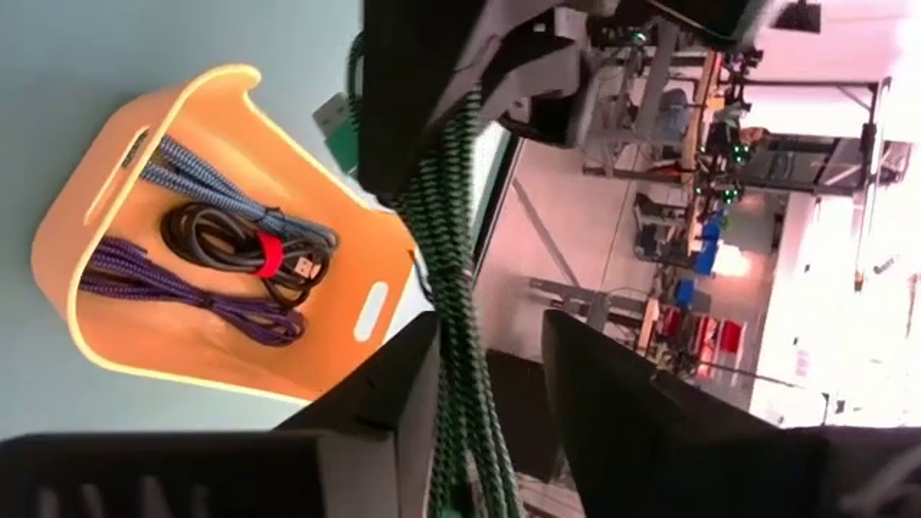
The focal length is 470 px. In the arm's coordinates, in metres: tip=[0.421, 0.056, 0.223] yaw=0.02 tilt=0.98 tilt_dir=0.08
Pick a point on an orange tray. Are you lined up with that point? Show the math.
Orange tray: at (174, 259)
Where the gripper would land if lowered vertically: (91, 214)
Offset right in the image ≈ 0.035 m
Offset up in the image ≈ -0.034 m
Image right, in the arm's axes = (cos(yaw), sin(yaw)) = (cos(0.02), sin(0.02)) = (1.000, 0.020)
Image up, in the arm's axes = (-sin(yaw), cos(yaw)) = (-0.020, 1.000)
Move = offset right × image right + offset up × image up = 0.035 × (1.000, 0.020) + (-0.034) × (-0.020, 1.000) = (0.036, -0.033) m
New position = tip + move = (0.421, 0.056) + (0.036, -0.033) = (0.457, 0.023) m
Length of the move = √(0.036² + (-0.033)²) = 0.049 m
Lined up (within 0.02 m)? 0.049 ≥ 0.02, so no
